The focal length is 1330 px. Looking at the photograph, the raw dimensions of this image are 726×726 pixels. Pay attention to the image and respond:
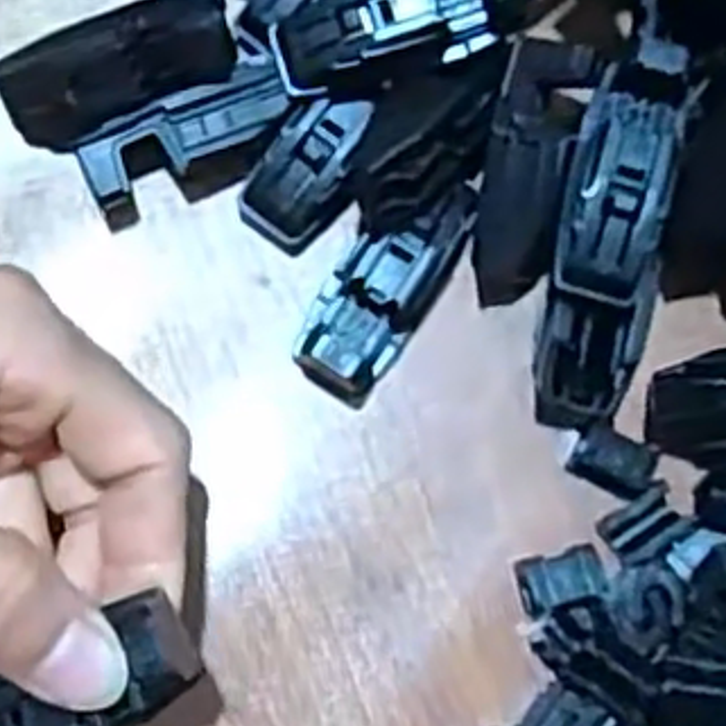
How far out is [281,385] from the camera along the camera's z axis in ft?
0.962

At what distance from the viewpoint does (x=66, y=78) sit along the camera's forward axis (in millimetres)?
278

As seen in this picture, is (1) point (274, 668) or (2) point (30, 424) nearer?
(2) point (30, 424)

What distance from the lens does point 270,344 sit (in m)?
0.295

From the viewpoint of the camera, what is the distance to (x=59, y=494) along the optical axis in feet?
0.828

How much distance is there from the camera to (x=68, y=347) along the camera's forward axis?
229mm

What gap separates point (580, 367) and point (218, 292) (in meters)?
0.080

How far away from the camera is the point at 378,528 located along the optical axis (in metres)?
0.290

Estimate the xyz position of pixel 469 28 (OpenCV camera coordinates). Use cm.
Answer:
(2.2, -7.1, 28.1)

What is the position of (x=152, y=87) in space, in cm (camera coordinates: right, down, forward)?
(-4.5, -5.9, 27.8)

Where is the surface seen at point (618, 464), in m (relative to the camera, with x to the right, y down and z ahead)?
(0.053, 0.021, 0.288)

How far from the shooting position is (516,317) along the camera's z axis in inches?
11.83

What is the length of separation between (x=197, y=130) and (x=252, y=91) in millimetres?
14

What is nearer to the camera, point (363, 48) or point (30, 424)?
point (30, 424)

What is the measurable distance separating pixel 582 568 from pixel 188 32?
0.138 m

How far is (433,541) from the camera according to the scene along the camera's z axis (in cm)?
29.0

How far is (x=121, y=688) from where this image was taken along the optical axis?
8.84 inches

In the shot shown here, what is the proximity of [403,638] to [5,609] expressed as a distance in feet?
0.335

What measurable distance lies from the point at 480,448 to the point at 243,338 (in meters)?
0.057
